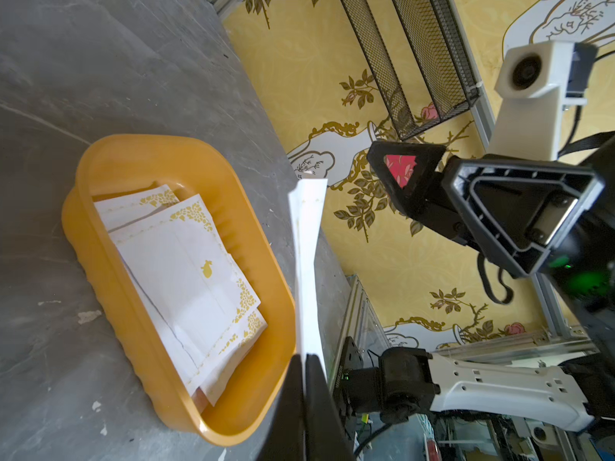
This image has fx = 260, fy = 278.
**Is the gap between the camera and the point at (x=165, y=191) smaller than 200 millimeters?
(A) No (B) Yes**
A

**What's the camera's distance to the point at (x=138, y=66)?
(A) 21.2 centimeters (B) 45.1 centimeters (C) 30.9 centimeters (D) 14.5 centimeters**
C

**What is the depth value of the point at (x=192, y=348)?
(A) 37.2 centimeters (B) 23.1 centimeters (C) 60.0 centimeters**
B

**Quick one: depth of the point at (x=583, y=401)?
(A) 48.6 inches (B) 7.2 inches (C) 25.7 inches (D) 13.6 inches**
D

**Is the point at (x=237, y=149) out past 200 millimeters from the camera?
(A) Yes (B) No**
A

